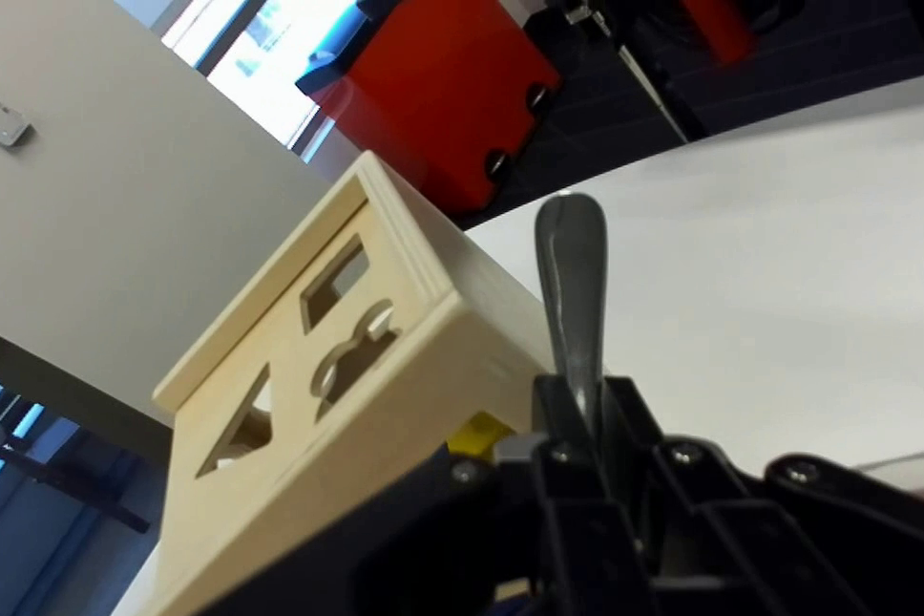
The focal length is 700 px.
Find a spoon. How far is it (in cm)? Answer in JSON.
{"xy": [577, 276], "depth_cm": 16.8}
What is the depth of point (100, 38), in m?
1.391
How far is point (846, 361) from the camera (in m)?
0.237
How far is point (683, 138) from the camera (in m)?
0.394
